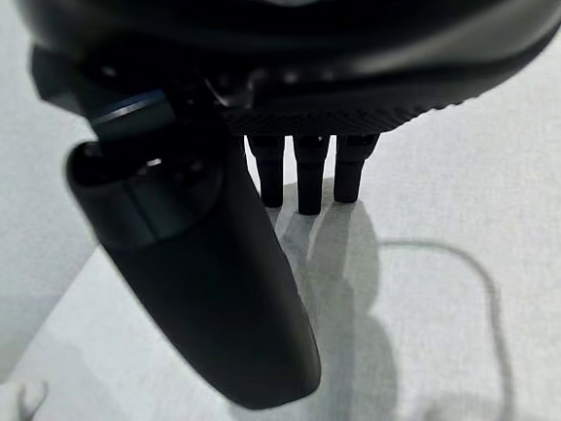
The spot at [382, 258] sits 16 centimeters from the camera.
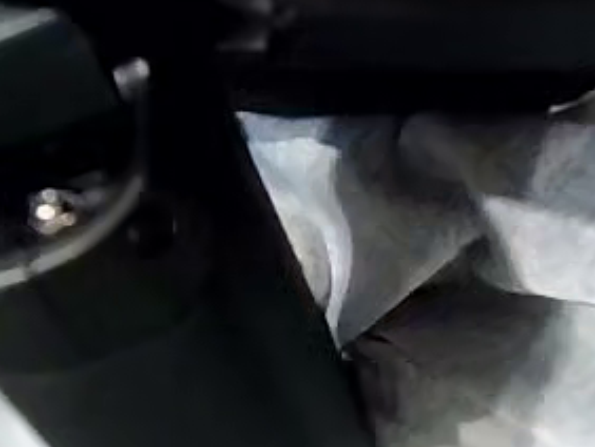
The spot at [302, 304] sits 8 centimeters from the camera.
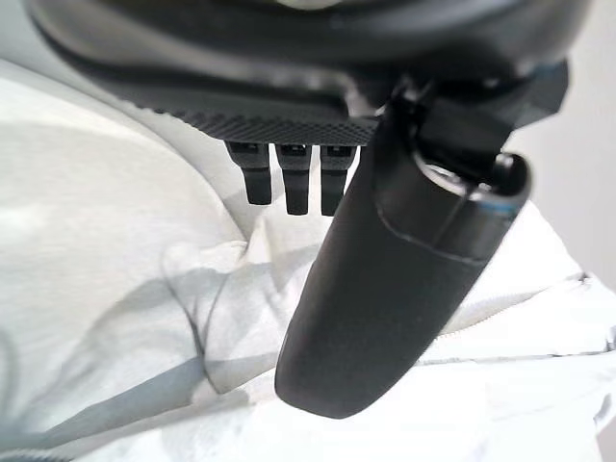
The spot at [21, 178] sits 20 centimeters from the camera.
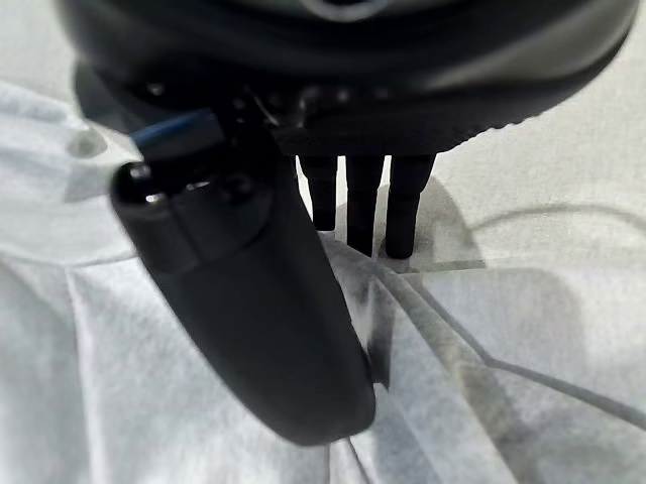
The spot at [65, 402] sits 14 centimeters from the camera.
